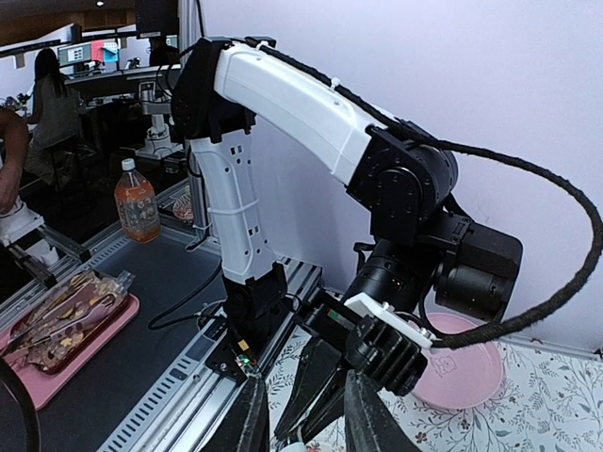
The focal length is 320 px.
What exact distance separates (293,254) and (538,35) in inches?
24.94

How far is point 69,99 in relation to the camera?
2.110 m

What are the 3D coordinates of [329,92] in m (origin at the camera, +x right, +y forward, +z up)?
(0.022, 0.246, 0.107)

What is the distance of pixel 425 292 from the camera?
0.243 meters

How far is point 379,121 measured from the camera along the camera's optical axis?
23.8 centimetres

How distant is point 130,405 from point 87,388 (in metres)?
0.086

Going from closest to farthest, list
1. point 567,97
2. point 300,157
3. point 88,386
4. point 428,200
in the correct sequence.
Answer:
point 428,200, point 567,97, point 88,386, point 300,157

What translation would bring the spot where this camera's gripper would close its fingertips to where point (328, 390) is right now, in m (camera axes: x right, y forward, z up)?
(0.015, 0.095, -0.056)

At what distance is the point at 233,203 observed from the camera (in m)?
0.380

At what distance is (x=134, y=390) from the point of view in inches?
15.71

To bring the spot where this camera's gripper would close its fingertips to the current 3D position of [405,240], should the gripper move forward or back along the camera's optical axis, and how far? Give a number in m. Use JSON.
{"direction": "forward", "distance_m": 0.129}

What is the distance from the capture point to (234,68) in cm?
27.9

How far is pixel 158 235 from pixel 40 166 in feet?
7.825

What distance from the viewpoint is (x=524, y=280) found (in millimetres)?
508

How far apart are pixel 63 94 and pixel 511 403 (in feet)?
10.401

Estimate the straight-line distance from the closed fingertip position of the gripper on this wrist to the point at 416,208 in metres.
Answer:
0.151

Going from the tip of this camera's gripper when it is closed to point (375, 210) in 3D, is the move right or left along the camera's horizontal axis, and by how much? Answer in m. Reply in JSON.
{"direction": "right", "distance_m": 0.051}

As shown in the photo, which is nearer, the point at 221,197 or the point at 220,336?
the point at 221,197

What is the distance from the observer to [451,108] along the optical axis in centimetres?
43.9

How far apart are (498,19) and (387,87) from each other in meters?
0.212

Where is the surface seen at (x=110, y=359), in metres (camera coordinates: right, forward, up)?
(-0.321, 0.438, -0.226)

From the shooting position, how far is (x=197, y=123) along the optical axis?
12.80 inches

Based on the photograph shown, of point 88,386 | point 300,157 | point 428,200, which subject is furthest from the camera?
point 300,157

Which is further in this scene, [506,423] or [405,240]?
[506,423]

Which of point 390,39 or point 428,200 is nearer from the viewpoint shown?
point 428,200

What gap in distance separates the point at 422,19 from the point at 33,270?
93.3cm

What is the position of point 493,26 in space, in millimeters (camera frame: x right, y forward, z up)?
(278, 349, 287)
